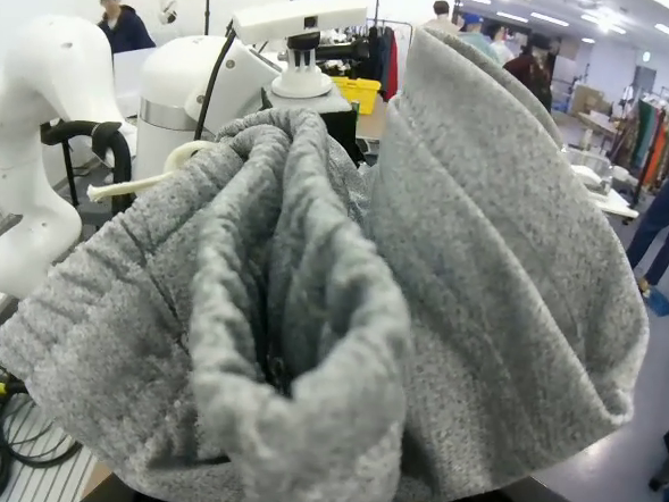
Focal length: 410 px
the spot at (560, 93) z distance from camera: 463.9 centimeters
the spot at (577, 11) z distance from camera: 402.9 centimeters
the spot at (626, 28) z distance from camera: 391.8 centimeters
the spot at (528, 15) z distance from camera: 422.3 centimeters
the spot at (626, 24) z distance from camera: 388.0 centimeters
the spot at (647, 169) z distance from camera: 329.0 centimeters
